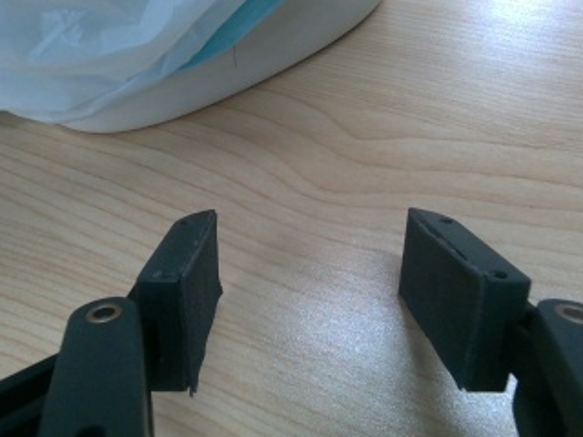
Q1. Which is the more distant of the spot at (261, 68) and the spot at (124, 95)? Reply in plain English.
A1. For the spot at (261, 68) versus the spot at (124, 95), the deeper object is the spot at (261, 68).

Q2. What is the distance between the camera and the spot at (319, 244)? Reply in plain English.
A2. The distance from the camera to the spot at (319, 244) comes out to 4.7 inches.

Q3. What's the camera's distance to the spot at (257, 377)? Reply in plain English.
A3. The distance from the camera to the spot at (257, 377) comes out to 4.0 inches.

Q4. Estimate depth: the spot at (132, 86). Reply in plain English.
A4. Relative to the camera, the spot at (132, 86) sits at a depth of 4.3 inches.

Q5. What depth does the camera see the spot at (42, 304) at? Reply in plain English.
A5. In this image, the depth of the spot at (42, 304) is roughly 4.6 inches.

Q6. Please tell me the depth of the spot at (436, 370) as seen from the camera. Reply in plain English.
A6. The depth of the spot at (436, 370) is 3.9 inches.

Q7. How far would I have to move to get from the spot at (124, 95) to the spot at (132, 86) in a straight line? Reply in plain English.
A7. In the real scene, the spot at (124, 95) and the spot at (132, 86) are separated by 0.2 inches, point to point.

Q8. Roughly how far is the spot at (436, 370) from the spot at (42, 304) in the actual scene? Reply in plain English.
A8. The Euclidean distance from the spot at (436, 370) to the spot at (42, 304) measures 4.5 inches.

